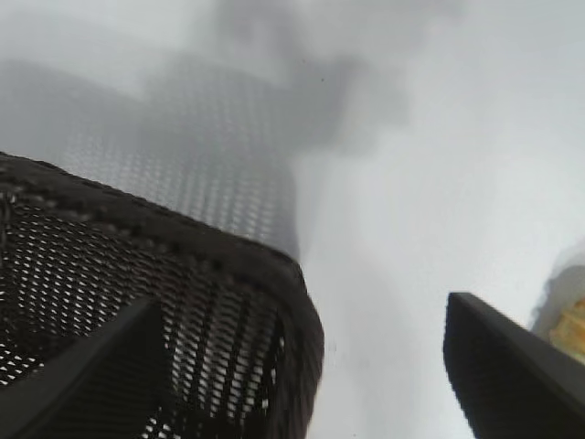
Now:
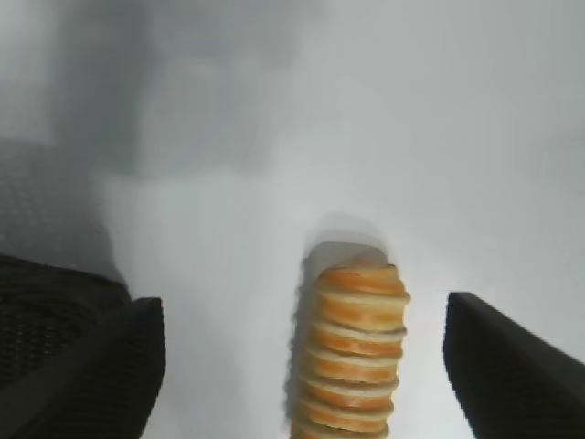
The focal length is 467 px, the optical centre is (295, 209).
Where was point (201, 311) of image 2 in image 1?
[428, 302]
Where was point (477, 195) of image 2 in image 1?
out of view
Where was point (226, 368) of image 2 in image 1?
[440, 366]
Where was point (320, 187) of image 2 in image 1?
out of view
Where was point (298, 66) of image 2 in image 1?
out of view
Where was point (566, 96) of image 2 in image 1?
out of view
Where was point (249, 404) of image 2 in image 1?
[455, 410]
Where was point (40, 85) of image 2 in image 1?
[326, 48]
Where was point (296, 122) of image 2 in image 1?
out of view
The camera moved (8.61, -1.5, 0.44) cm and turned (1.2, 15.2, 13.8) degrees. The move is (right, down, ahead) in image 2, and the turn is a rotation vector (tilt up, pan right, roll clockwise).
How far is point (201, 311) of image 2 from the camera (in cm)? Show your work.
In image 1: (428, 302)
Lens distortion: small
With the camera's turn undone = (428, 302) rotated by (-1.2, -15.2, -13.8) degrees = (321, 289)
Shift in x = 321 - 201 = 120 px
Pixels from centre = 321 - 295 = 26 px
Depth = (focal length * move right - pixels from centre * move ahead) / shift = (467 * 8.61 - 26 * 0.44) / 120 = (4020.87 - 11.44) / 120 = 4009.43 / 120 = 33.4 cm
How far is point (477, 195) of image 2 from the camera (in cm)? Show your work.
In image 1: out of view, so can't triangulate
Estimated depth ~ 33.5 cm
